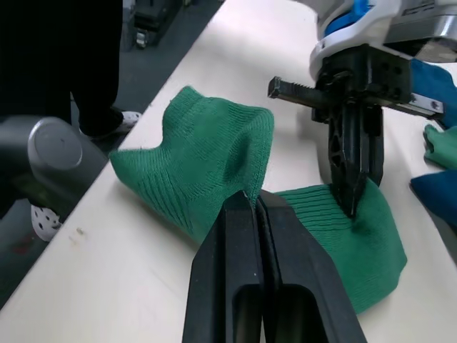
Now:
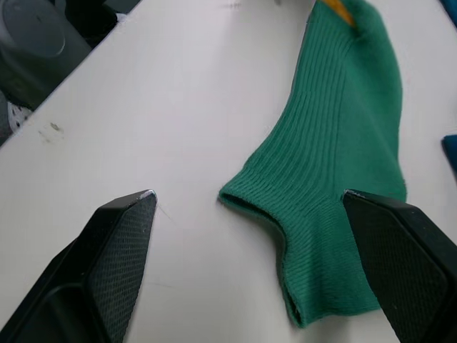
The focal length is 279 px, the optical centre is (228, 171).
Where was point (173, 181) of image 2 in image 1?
[173, 260]
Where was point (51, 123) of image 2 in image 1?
[77, 229]
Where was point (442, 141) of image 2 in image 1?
[409, 184]
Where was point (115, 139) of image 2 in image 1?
[125, 233]
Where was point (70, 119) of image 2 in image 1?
[91, 223]
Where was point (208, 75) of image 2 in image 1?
hidden
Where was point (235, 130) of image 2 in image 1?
hidden
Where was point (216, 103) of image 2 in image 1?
hidden
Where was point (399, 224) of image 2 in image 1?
on the gripper
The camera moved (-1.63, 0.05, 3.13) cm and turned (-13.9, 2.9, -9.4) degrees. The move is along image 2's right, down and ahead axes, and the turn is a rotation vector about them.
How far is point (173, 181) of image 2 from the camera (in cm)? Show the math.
In image 1: (173, 260)
Lens distortion: small
Without the rotation = (173, 260) rotated by (13.9, -2.9, 9.4) degrees = (153, 180)
Parallax in x = 153 − 173 = -20 px
Pixels from centre = 153 − 228 = -75 px
Depth = (focal length × move right − pixels from centre × move ahead) ÷ parallax = (279 × (-1.63) − (-75) × 3.13) ÷ (-20) = (-454.77 − (-234.75)) ÷ (-20) = -220.02 ÷ (-20) = 11.0 cm
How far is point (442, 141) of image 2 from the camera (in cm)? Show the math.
In image 1: (409, 184)
Lens distortion: too large to triangulate
Estimated depth ≈ 19.0 cm
